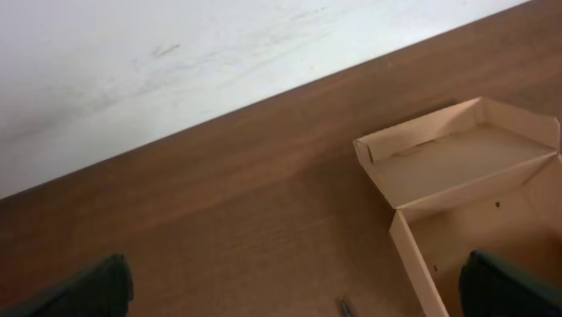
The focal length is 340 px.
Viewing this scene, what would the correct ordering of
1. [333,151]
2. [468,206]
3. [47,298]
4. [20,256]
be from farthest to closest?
[20,256] > [333,151] > [468,206] > [47,298]

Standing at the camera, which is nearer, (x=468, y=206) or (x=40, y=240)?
(x=468, y=206)

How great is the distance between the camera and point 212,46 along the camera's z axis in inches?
18.44

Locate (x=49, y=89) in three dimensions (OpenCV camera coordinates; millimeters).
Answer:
(-301, -90, 458)

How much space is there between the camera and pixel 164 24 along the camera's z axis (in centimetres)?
42.1

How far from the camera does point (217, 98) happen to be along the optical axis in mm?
563

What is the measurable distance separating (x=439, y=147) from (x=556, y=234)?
17.2 centimetres

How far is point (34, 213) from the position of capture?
60.4 centimetres

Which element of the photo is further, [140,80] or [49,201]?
[49,201]

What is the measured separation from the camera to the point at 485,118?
0.48 m

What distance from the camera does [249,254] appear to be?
49.4cm

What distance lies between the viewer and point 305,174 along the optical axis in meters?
0.53

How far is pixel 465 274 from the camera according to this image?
9.2cm

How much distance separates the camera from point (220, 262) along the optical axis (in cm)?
49.8

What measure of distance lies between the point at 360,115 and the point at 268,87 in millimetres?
159

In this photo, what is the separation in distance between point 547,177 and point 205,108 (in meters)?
0.49

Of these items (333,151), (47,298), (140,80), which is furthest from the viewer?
(333,151)

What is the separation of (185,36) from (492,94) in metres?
0.46

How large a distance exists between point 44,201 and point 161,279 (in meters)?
0.27

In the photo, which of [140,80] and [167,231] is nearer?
[140,80]

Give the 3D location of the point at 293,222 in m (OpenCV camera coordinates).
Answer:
(0.019, 0.091, 0.499)

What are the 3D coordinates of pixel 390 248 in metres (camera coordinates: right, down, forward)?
(0.146, 0.120, 0.455)

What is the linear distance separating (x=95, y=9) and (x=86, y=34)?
0.04m
